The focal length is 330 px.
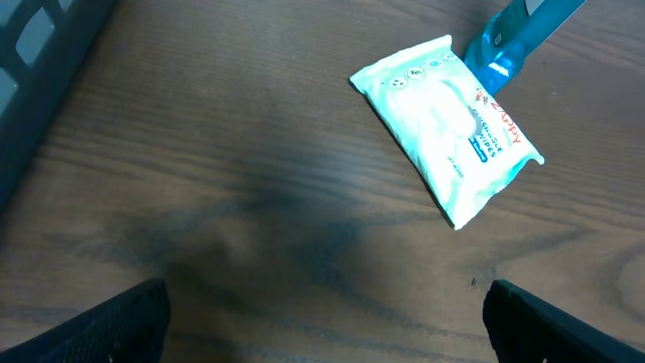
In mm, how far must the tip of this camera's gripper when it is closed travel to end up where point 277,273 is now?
91

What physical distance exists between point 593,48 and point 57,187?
1.553 ft

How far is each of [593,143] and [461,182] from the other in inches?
6.76

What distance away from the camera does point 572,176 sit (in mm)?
260

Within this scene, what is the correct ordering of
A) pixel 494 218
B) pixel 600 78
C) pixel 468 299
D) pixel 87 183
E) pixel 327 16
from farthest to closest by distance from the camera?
pixel 600 78 → pixel 327 16 → pixel 494 218 → pixel 468 299 → pixel 87 183

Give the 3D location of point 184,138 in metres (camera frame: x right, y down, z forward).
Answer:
(-0.085, -0.027, 0.199)

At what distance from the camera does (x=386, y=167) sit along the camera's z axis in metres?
0.224

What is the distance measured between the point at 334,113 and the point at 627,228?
0.245m

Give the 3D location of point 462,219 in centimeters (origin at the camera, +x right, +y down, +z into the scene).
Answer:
(8.8, 2.4, 20.9)

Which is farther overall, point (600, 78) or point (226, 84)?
point (600, 78)

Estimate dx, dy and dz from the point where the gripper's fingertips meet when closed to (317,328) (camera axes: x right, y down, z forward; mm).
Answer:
(-3, 45, 80)

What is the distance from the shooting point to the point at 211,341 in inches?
6.37

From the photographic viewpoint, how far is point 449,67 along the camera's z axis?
8.80 inches

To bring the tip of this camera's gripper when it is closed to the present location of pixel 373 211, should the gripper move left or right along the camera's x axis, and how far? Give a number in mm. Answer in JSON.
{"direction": "right", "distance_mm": 32}

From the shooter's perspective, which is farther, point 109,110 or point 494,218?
point 494,218

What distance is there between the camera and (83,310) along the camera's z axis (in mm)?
155

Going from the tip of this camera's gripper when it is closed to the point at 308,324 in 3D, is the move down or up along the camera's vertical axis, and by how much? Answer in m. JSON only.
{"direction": "down", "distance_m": 0.042}

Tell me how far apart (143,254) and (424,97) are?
0.192m

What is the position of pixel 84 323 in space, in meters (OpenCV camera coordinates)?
(-0.049, 0.029, 0.066)

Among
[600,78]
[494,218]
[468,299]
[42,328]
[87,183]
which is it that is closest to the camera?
[42,328]

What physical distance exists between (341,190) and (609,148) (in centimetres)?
25.2

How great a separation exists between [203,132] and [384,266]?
138 mm

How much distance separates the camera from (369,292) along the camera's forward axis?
189mm

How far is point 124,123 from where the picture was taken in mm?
194

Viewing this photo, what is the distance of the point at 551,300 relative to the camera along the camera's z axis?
0.701ft

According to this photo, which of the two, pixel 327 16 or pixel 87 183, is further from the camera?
pixel 327 16

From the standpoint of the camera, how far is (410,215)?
21.4cm
